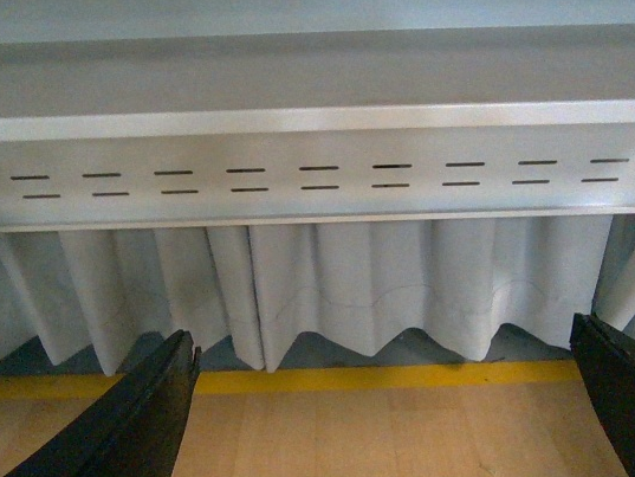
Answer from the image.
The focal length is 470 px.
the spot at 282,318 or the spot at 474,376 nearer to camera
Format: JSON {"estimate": "spot at 282,318"}
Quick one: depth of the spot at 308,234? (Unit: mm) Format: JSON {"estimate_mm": 689}
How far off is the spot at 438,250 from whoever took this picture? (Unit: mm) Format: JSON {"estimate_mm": 720}
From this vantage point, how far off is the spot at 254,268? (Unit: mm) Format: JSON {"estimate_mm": 653}
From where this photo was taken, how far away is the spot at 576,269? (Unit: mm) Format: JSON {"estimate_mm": 677}
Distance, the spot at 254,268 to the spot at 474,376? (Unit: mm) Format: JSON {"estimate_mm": 420}
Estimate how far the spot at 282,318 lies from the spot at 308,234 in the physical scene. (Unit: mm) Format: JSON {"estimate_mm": 127}
